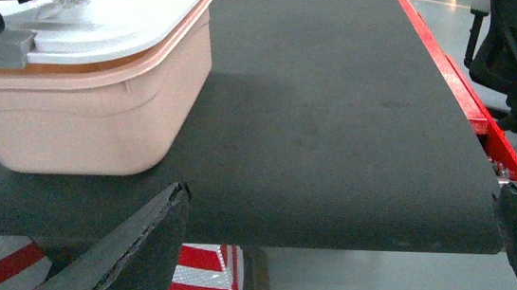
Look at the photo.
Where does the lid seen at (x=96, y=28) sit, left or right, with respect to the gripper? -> left
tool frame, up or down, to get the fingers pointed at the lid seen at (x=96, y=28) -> down
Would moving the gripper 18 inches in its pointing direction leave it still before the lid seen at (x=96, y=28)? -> nope
